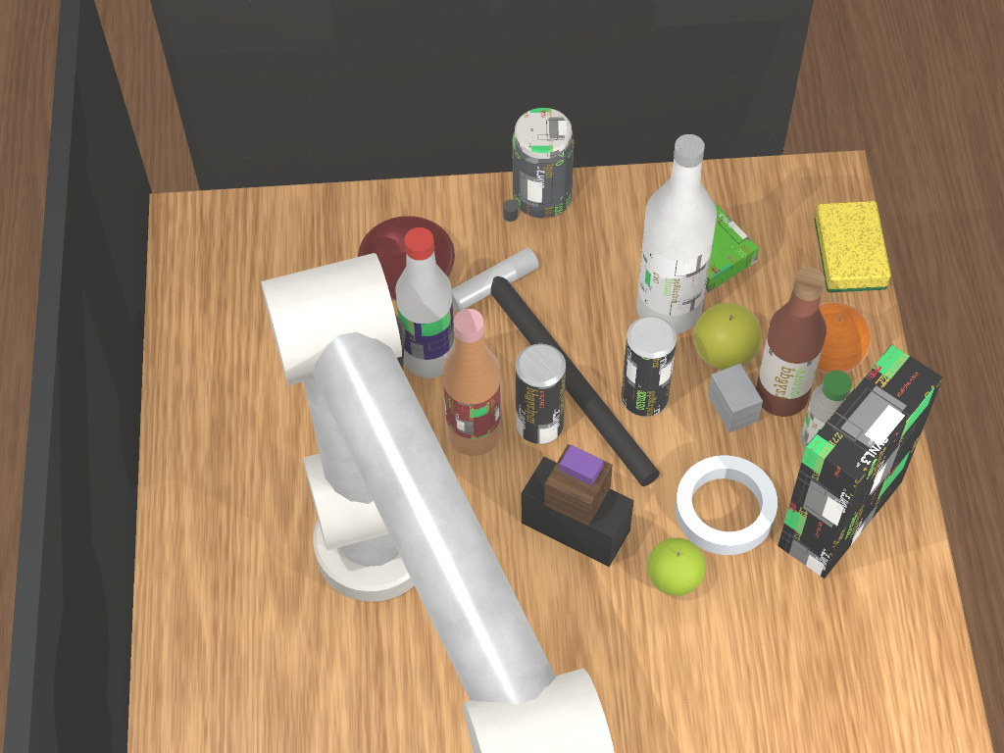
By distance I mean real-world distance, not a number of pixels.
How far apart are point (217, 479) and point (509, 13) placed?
2.788 ft

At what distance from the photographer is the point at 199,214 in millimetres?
2154

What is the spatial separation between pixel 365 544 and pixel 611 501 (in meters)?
0.260

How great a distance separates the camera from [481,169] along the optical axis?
2.762 meters

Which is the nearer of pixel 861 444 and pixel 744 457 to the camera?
pixel 861 444

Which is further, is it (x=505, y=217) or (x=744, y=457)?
(x=505, y=217)

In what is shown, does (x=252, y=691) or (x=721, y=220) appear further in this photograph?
(x=721, y=220)

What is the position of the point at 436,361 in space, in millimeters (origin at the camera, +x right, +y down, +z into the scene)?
(-73, -17, 2007)

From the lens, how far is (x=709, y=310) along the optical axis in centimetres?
200.7

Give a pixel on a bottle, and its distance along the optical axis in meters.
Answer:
[793,347], 1.882 meters

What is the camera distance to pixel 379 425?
1526 mm

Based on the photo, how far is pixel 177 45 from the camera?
8.120ft

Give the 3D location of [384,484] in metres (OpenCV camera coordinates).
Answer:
(-0.099, 0.092, 1.519)

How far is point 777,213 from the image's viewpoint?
2.145m

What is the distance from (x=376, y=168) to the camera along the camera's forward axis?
2.742 meters

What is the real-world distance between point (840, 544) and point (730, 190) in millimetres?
508

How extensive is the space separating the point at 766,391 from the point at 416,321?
39.4 cm

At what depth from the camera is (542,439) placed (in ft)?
6.482
